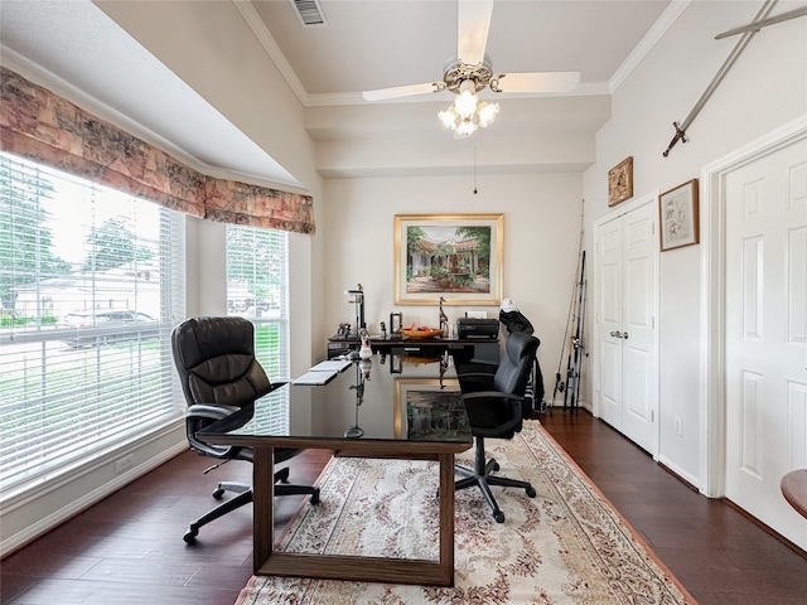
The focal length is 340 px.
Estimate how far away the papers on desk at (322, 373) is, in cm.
220.3
